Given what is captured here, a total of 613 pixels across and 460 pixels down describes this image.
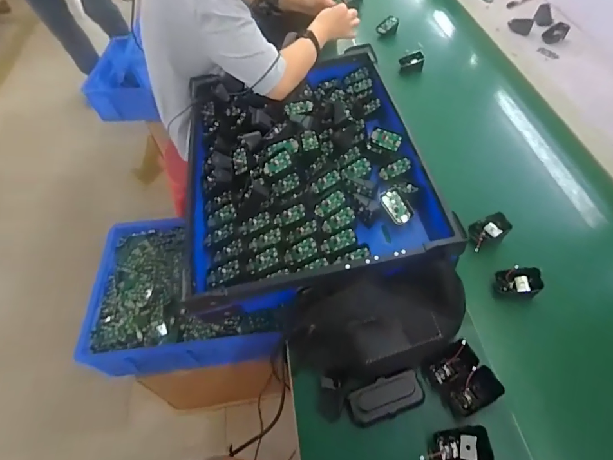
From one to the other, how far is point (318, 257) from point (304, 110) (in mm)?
387

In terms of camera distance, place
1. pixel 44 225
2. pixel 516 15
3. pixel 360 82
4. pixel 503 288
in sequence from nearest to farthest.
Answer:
pixel 503 288
pixel 360 82
pixel 516 15
pixel 44 225

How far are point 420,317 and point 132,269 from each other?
0.768 metres

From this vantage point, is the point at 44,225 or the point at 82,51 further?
the point at 82,51

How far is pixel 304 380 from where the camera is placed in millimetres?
574

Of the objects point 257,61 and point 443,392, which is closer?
point 443,392

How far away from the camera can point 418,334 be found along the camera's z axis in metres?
0.541

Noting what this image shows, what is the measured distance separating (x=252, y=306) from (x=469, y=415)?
0.356 meters

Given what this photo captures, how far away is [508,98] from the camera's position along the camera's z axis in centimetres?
153.4

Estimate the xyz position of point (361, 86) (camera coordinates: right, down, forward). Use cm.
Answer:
(13.7, -35.0, 93.9)

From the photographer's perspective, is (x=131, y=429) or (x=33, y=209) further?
(x=33, y=209)

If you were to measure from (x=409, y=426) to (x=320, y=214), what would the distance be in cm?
38.7

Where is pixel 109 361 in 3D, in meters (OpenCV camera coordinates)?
(-0.452, 0.302, 0.925)

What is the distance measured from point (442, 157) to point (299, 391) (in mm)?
1580

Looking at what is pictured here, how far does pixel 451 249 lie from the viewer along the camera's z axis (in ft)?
1.930

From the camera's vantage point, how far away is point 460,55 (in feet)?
5.643

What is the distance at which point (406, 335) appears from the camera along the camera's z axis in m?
0.543

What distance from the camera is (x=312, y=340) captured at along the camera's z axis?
1.849 ft

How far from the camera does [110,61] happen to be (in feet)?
5.062

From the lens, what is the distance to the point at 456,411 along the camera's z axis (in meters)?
0.523

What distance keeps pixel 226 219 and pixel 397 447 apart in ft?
1.567

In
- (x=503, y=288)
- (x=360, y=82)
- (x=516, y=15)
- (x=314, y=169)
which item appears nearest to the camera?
(x=503, y=288)

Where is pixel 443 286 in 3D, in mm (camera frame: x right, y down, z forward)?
(205, 84, 563)
